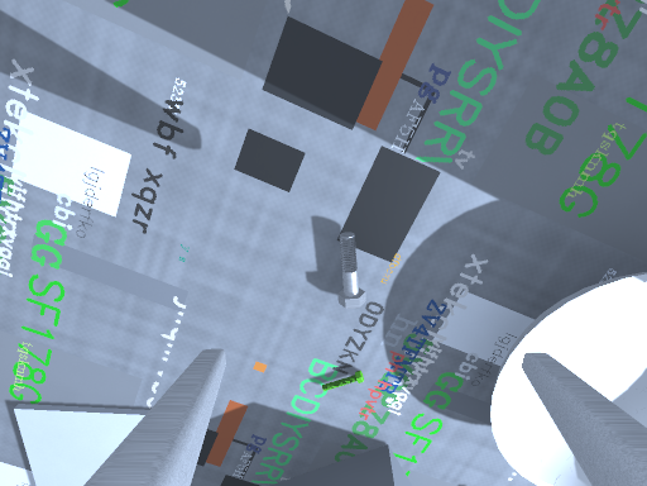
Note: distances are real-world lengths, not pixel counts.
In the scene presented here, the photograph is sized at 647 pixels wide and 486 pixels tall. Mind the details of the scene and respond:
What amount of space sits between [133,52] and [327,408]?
0.527ft

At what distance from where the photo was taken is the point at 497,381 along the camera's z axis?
153mm

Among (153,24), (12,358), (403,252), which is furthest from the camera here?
(12,358)

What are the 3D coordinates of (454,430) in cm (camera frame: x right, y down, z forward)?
(6.1, 8.7, 19.4)

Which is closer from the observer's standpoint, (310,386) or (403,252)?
(403,252)

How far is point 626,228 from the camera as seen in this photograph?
0.512ft

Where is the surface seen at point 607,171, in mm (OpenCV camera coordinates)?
(101, -25, 148)

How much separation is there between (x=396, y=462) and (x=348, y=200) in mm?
128

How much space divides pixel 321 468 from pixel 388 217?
0.130m

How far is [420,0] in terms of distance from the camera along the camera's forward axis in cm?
13.0

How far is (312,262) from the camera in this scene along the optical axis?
0.163m

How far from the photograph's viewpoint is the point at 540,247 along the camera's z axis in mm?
159

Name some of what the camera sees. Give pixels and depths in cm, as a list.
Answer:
- tile (71,439): 19.6 cm
- bolt (349,274): 15.6 cm
- bowl (590,352): 17.2 cm

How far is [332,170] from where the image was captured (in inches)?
5.90

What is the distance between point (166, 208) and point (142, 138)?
26mm

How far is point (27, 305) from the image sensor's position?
17.3 cm

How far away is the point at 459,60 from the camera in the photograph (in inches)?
5.35

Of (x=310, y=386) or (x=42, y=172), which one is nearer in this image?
(x=42, y=172)
